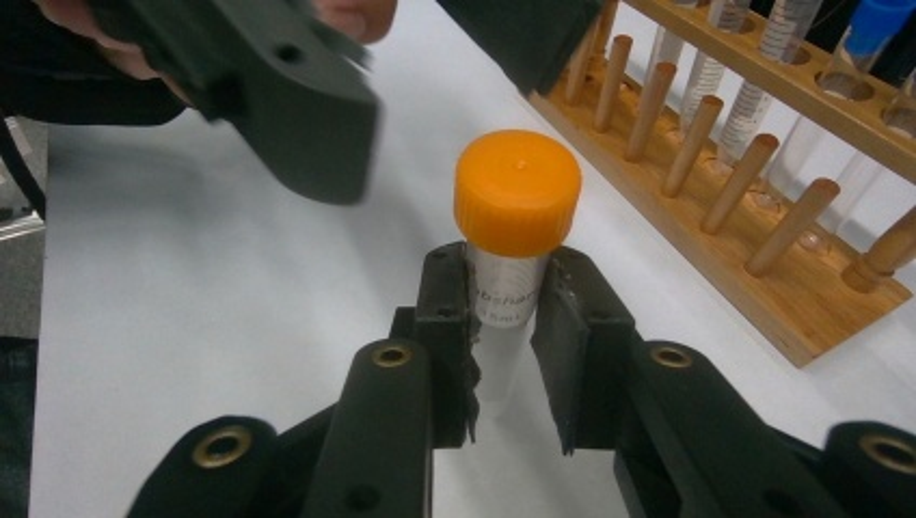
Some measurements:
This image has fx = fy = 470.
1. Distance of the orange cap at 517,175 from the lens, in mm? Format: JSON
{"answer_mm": 62}
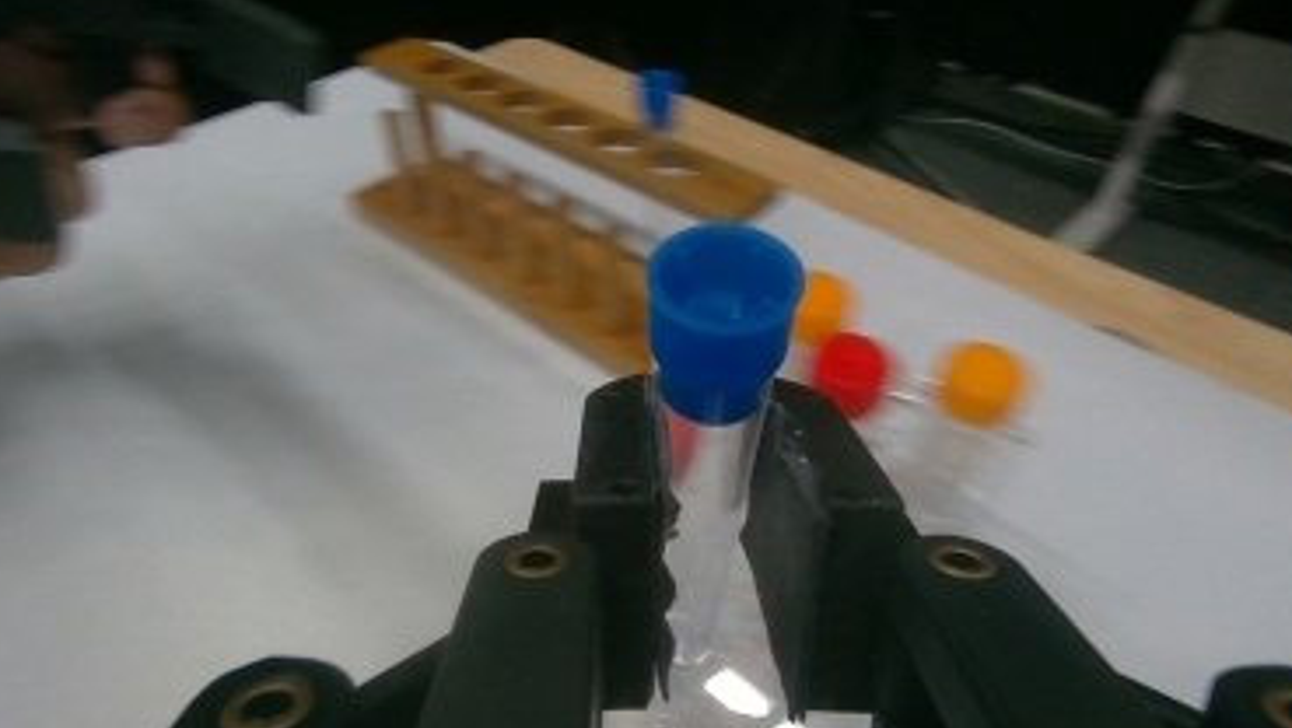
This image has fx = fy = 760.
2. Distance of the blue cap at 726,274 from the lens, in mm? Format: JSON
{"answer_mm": 69}
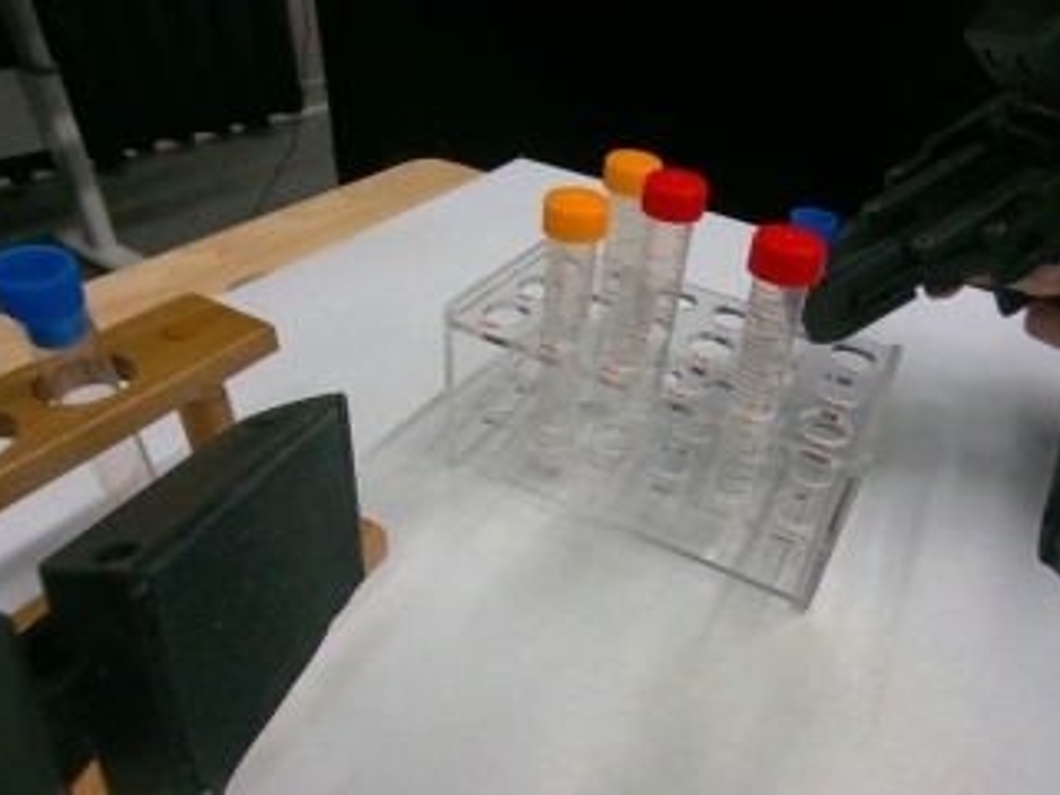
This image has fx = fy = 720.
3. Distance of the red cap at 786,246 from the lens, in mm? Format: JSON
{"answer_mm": 200}
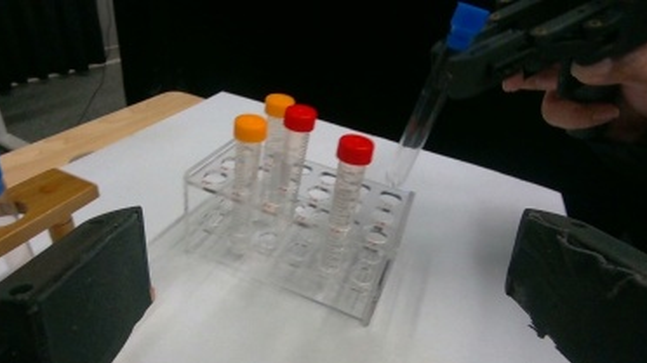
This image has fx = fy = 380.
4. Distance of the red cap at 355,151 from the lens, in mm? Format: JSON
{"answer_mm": 212}
